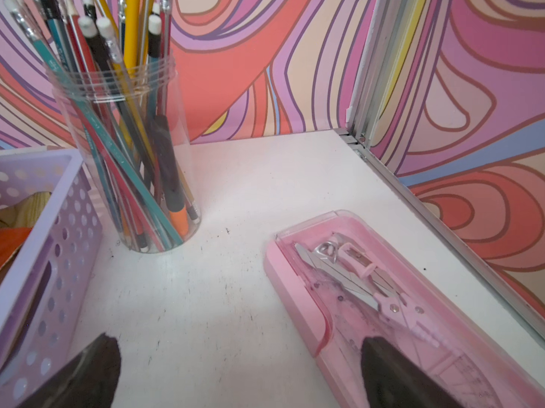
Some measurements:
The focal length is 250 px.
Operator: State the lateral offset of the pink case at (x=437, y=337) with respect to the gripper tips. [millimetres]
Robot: right 130 millimeters
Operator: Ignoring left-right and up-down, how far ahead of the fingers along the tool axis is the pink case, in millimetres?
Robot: about 55 millimeters
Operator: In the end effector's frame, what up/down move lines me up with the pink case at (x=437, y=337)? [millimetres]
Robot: down 62 millimeters
